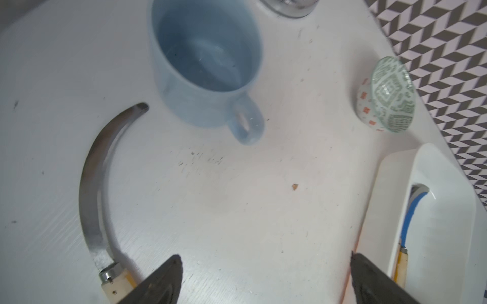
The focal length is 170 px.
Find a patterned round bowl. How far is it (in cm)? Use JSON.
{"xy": [386, 98], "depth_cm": 31.9}
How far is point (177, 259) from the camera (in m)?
0.088
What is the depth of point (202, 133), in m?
0.221
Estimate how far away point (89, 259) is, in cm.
17.5
